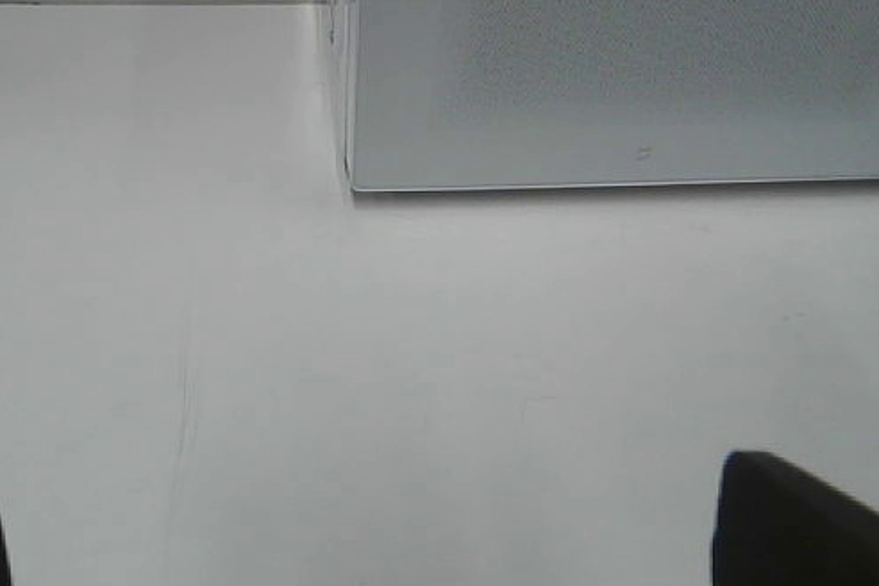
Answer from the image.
gripper to the microwave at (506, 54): go left or go right?
Right.
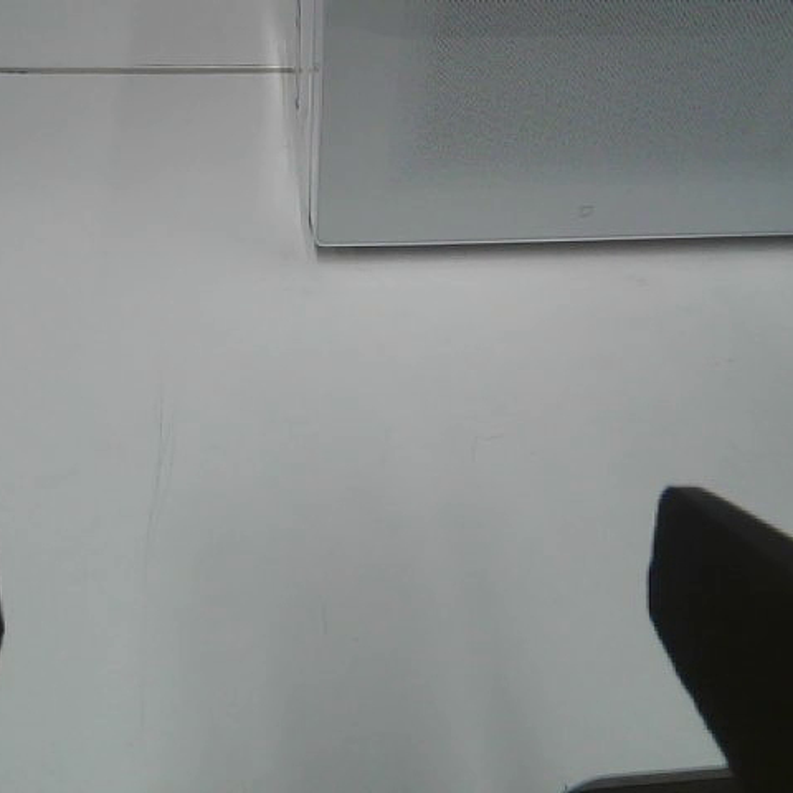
gripper to the microwave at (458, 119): go left or go right?
Right.
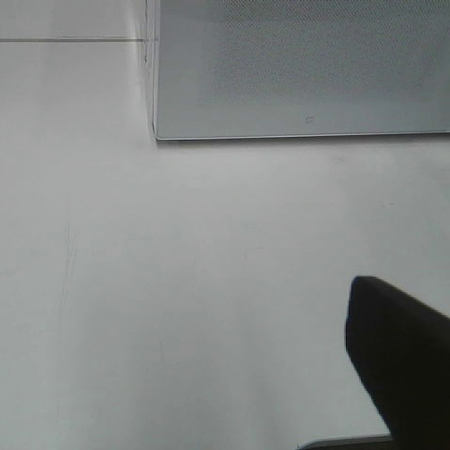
gripper to the microwave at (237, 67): go left or go right?
Right.
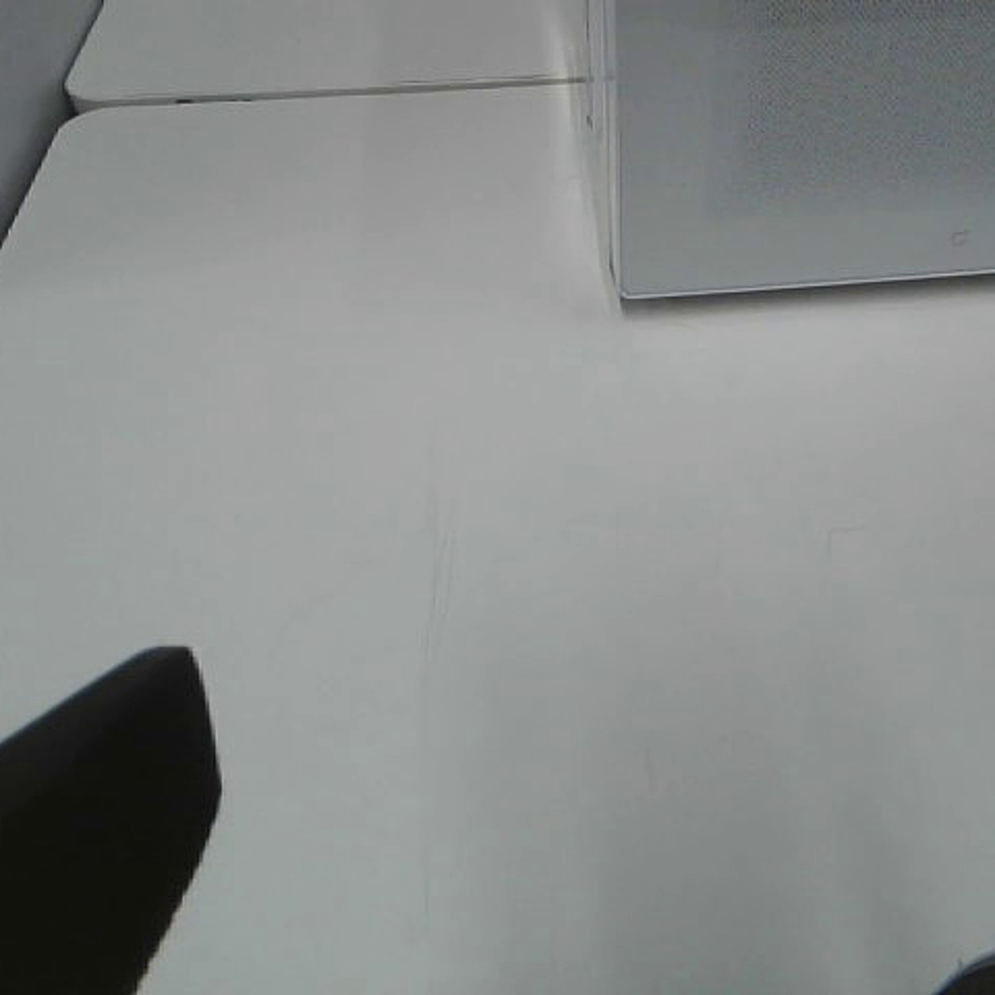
gripper to the microwave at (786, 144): go left or go right?
Right.
